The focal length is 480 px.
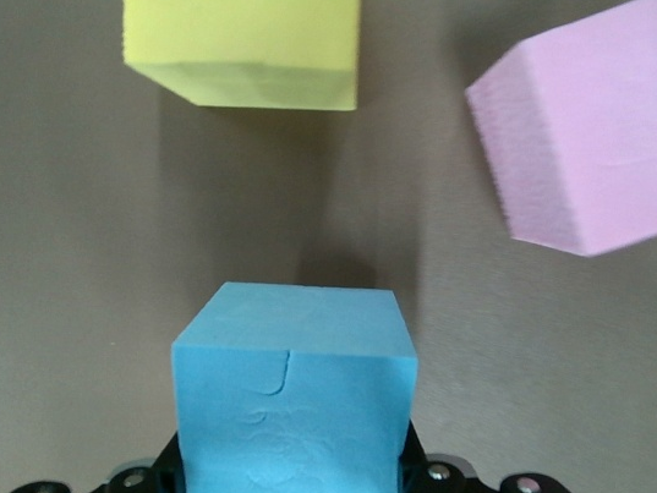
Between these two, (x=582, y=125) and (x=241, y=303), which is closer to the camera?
(x=582, y=125)

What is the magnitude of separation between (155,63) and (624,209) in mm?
126

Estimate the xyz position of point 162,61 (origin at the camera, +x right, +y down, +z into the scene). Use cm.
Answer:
(-4.4, -4.9, 12.5)

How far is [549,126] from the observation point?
4.75 inches

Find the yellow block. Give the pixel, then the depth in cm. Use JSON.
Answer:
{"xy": [240, 34], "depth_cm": 12.2}

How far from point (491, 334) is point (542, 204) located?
67 millimetres

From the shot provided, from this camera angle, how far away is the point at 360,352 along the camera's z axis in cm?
11.1

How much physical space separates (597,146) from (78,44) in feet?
0.61

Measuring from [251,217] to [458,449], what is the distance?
12.8cm

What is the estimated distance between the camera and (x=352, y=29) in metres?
0.12

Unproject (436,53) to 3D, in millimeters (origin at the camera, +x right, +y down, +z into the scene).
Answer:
(40, -72, 177)

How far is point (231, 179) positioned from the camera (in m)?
0.19

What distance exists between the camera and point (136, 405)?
20.0 centimetres

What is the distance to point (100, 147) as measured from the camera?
188 millimetres

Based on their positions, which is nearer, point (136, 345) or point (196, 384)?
point (196, 384)

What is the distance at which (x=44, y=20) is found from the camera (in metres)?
0.18

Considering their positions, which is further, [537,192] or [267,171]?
[267,171]

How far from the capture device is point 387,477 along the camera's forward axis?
0.12 meters
